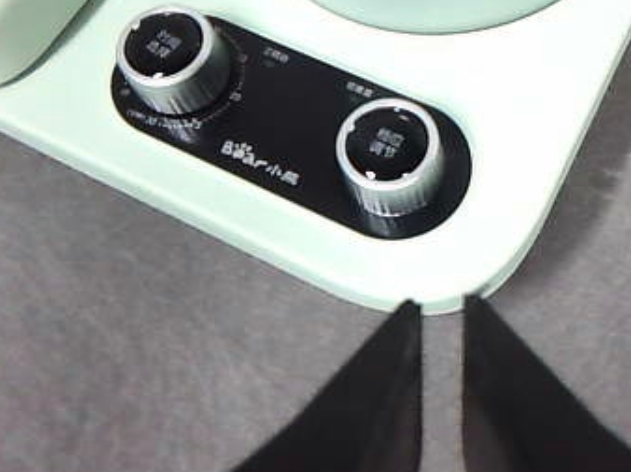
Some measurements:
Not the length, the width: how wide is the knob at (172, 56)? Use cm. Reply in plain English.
My estimate is 3.2 cm.
